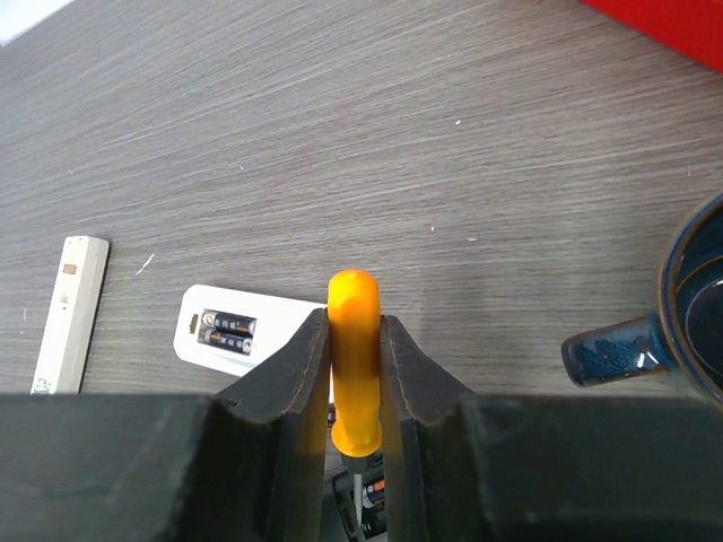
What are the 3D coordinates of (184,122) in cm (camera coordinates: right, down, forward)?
(-14.3, -11.9, 35.3)

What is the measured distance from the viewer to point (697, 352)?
15.5cm

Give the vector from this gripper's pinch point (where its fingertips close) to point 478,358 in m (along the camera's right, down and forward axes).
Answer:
(0.055, 0.022, 0.053)

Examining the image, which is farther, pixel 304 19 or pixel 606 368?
pixel 304 19

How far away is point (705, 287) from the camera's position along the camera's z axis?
15.6 cm

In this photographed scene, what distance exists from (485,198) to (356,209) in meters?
0.073

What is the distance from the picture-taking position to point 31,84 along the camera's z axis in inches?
20.77

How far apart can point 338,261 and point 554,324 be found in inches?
4.64

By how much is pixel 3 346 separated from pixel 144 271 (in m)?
0.219

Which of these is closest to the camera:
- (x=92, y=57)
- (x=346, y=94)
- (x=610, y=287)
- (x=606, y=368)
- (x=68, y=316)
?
(x=606, y=368)

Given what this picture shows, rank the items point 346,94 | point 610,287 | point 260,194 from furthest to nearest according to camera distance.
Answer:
point 260,194 → point 346,94 → point 610,287

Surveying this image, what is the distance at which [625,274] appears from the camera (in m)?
0.179

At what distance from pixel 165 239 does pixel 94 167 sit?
0.484ft

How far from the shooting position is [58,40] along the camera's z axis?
20.16 inches

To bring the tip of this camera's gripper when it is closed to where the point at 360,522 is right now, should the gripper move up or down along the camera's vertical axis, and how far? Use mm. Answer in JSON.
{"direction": "down", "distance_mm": 95}

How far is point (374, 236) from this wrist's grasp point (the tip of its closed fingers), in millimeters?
101

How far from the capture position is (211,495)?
0.037 meters

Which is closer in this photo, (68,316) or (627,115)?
(627,115)

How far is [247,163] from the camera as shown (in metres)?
0.306

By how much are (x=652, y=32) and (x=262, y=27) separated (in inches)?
10.08

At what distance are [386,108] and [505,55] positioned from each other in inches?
2.70

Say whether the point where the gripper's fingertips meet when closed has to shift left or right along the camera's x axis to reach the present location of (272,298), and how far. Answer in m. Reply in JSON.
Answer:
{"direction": "left", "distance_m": 0.048}

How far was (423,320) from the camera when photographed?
0.219 m

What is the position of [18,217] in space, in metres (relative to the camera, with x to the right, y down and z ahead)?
(-0.373, -0.058, 0.474)

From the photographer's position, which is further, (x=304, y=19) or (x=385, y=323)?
(x=304, y=19)

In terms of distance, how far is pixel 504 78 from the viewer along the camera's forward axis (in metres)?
0.222

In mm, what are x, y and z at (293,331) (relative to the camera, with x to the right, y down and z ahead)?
(-37, 32, 233)
